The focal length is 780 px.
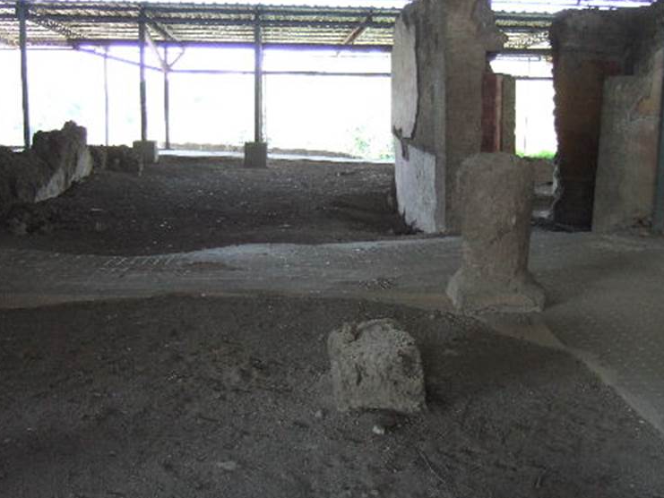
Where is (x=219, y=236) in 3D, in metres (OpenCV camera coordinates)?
(-1.37, -0.16, 9.60)

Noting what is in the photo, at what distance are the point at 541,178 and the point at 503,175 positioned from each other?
10791mm

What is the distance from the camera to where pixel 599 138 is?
8594 millimetres

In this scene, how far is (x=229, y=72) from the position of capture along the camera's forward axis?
78.0 ft

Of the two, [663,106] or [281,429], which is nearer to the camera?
[281,429]

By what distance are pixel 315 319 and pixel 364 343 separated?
3.61ft

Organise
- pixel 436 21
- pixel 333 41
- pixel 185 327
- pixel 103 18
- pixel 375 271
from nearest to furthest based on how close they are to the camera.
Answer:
pixel 185 327, pixel 375 271, pixel 436 21, pixel 103 18, pixel 333 41

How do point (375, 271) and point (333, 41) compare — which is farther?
point (333, 41)

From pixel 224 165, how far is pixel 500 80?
1007cm

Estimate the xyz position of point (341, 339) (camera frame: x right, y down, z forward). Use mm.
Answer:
(53, 477, 4100)

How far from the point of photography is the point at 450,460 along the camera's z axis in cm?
350

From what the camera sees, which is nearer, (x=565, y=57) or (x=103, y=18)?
(x=565, y=57)

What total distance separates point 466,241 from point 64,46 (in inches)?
834

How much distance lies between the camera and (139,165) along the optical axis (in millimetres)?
16178

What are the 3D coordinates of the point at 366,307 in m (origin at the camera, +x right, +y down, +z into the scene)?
(0.24, 0.40, 5.23)

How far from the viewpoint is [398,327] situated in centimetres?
412

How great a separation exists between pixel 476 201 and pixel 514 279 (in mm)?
600

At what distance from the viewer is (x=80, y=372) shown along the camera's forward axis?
440 cm

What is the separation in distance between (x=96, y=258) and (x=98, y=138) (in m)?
29.4

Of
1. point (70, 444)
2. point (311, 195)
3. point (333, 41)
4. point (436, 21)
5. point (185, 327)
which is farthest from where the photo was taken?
point (333, 41)

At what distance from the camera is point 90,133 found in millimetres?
35380

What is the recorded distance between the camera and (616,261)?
627 cm

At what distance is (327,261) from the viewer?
6.61 metres
